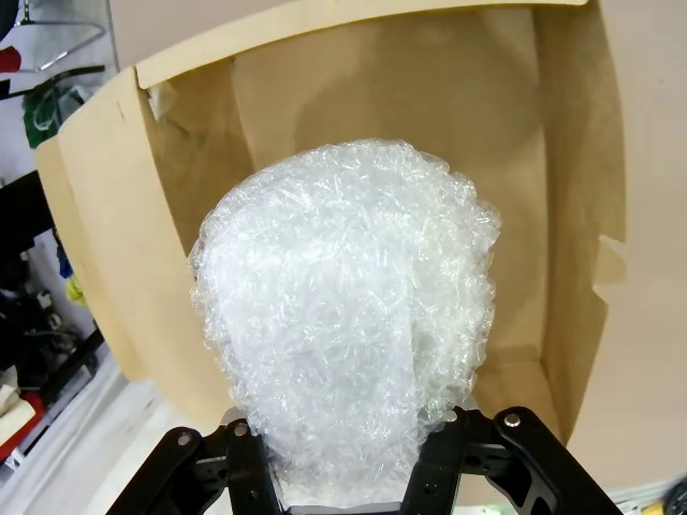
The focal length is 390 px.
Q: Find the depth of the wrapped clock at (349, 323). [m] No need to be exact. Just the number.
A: 0.09
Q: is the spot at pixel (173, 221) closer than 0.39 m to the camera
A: yes
